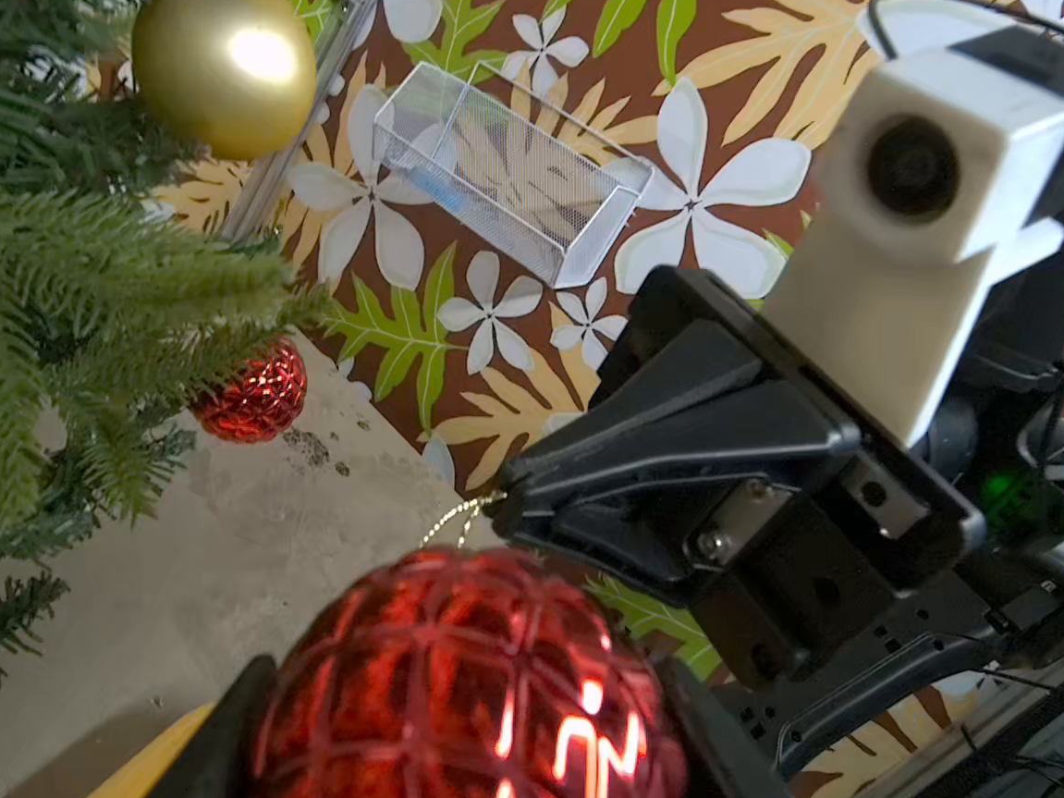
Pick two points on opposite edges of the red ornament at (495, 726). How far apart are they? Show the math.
Actual size ~ 4.9 cm
Edges: (252, 726), (678, 726)
Apparent size = 678 - 252 = 426 px
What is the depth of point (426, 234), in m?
0.830
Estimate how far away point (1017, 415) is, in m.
0.226
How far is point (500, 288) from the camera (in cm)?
79.2
